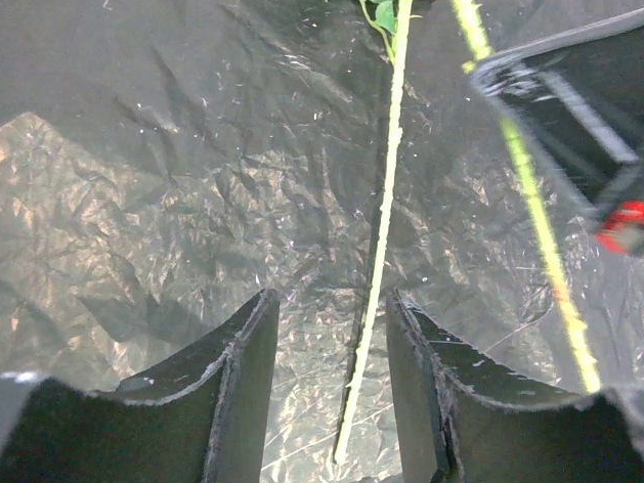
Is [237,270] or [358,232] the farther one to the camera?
[358,232]

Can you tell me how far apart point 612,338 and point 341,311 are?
0.196m

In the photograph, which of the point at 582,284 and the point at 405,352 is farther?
the point at 582,284

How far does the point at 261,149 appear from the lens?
243 millimetres

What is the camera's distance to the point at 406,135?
268 millimetres

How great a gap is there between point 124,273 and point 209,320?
4.8 cm

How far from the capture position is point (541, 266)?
286mm

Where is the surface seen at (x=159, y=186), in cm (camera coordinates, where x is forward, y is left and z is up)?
(22.6, 8.3, 2.8)

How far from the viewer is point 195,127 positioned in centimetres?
23.3

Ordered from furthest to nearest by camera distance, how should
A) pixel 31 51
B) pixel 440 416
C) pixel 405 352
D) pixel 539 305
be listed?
1. pixel 539 305
2. pixel 31 51
3. pixel 405 352
4. pixel 440 416

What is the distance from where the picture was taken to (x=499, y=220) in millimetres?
281

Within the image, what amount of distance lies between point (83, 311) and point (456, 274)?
0.206 meters

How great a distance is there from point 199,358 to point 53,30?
0.210m

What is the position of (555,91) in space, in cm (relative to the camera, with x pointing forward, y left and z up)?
(15.8, -8.5, 5.5)

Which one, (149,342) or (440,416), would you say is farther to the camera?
(149,342)

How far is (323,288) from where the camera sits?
0.248 m

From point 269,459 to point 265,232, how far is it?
0.396 feet

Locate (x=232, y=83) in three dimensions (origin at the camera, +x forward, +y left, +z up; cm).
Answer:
(24.1, 4.8, 8.6)

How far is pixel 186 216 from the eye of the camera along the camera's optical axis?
9.03 inches

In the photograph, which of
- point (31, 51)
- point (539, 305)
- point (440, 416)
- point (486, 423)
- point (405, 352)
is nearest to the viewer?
point (486, 423)

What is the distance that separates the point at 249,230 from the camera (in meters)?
0.239

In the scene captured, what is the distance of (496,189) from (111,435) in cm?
27.9

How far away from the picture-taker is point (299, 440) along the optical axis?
23.8cm
